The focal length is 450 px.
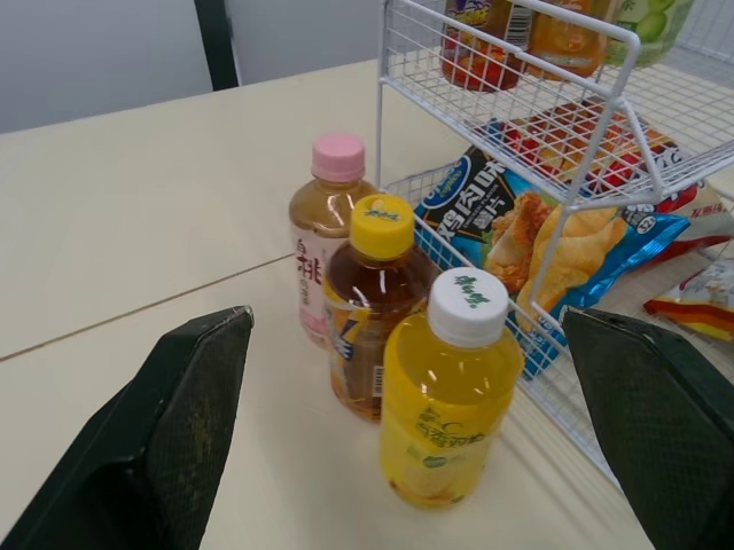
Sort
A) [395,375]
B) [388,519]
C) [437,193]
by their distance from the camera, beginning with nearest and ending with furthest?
1. [395,375]
2. [388,519]
3. [437,193]

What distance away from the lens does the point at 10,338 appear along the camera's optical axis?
0.340 meters

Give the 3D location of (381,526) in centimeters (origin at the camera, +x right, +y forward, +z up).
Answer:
(0.7, 25.0, -14.0)

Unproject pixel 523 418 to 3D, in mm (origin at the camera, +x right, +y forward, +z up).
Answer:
(103, 299, -95)

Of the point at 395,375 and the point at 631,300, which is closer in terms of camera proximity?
the point at 395,375

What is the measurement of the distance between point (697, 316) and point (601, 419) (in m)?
0.320

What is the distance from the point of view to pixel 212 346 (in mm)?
78

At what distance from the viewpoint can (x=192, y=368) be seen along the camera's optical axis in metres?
0.069

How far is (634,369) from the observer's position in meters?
0.076

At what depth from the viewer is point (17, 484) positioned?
26.5cm

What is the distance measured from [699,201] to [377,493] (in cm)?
32.8

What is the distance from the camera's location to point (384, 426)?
229mm

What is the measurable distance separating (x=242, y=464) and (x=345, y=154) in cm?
19.6

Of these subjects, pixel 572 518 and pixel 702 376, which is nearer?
pixel 702 376

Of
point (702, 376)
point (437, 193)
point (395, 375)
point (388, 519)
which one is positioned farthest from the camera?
point (437, 193)

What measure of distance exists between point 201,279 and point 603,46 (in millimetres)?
358

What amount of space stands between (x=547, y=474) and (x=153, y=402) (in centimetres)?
27.3

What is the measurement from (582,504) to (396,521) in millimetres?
109

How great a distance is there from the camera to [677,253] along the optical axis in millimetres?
379

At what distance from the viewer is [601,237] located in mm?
289

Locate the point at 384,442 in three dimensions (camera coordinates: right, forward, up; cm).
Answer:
(0.8, 23.9, -8.9)

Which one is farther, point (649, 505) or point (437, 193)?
point (437, 193)

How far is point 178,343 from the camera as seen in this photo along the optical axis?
0.075 meters
